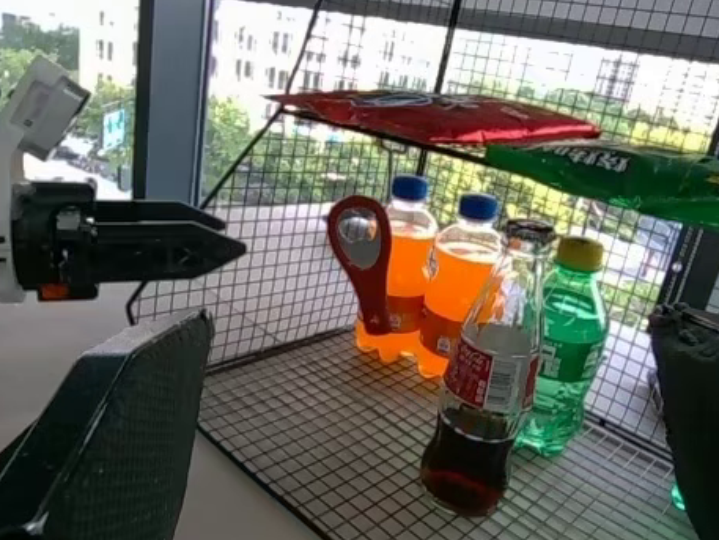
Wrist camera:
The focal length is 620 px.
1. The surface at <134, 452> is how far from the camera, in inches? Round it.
3
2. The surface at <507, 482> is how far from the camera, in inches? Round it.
15
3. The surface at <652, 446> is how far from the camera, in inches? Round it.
18
